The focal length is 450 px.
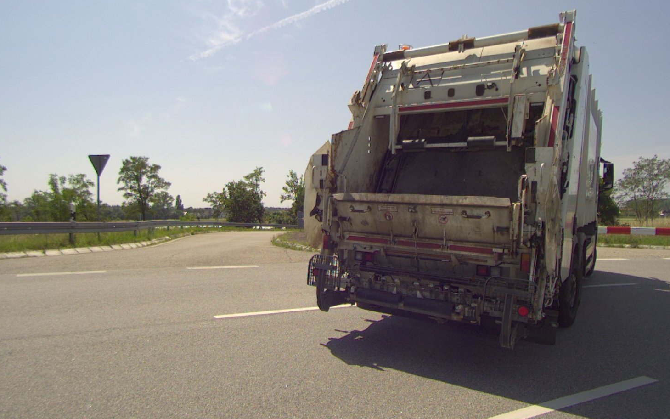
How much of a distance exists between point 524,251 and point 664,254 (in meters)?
14.2

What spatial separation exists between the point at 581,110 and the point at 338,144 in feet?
12.2

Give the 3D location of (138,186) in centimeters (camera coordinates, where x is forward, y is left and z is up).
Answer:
(3885, 1742, 197)

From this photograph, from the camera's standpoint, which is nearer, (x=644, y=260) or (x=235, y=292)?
(x=235, y=292)

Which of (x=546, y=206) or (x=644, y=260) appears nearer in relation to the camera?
(x=546, y=206)

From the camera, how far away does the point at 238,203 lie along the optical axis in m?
54.2

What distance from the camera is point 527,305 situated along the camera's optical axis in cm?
408

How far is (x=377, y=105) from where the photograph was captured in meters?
5.76

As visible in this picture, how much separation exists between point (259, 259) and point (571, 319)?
6690 mm

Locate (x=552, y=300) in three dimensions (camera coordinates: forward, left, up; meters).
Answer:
(5.70, -2.63, -1.07)

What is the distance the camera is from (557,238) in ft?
15.8

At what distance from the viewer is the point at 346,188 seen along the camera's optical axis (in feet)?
18.5

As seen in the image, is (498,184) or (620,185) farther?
(620,185)

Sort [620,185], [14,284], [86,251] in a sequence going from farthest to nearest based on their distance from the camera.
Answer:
[620,185] > [86,251] > [14,284]

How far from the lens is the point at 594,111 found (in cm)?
920

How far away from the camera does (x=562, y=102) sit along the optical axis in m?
5.15

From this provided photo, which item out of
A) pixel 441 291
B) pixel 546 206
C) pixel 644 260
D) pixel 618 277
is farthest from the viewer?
pixel 644 260

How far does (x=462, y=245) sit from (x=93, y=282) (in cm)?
612

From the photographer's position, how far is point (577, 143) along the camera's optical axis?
6.76 metres

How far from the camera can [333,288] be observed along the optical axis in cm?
471

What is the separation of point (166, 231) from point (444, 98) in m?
19.8

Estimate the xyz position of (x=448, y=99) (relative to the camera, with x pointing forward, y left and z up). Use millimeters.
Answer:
(5311, -1289, 1209)

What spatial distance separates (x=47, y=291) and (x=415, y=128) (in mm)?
5893
